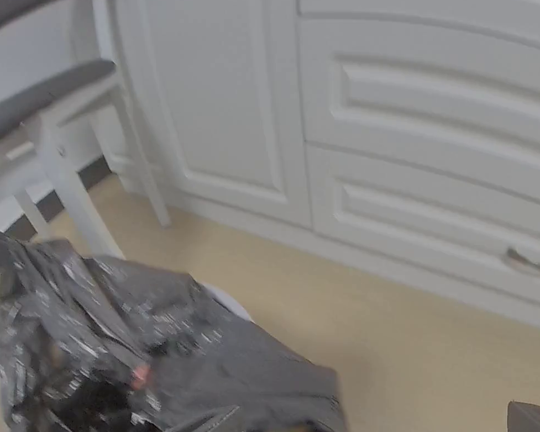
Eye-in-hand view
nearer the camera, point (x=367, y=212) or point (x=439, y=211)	Point (x=439, y=211)
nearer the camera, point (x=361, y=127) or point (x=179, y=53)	Point (x=361, y=127)
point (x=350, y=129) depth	39.5 centimeters
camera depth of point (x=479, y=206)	32.4 centimeters
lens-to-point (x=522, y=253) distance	30.7 centimeters
